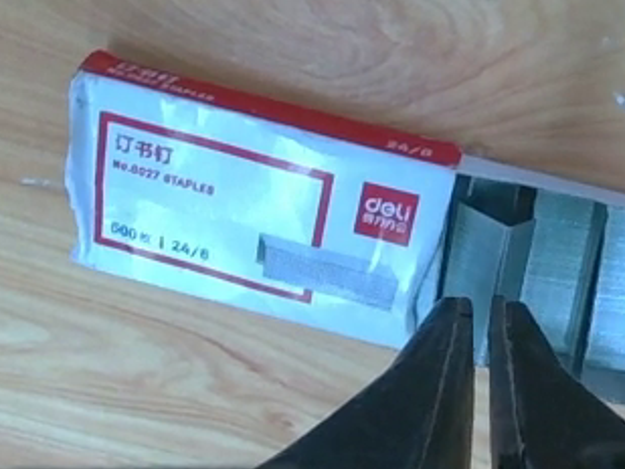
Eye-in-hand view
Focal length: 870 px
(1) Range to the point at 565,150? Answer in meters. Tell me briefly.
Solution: Looks like 0.150 m.
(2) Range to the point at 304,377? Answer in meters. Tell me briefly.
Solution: Looks like 0.187 m.
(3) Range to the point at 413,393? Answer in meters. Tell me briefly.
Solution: Looks like 0.101 m.
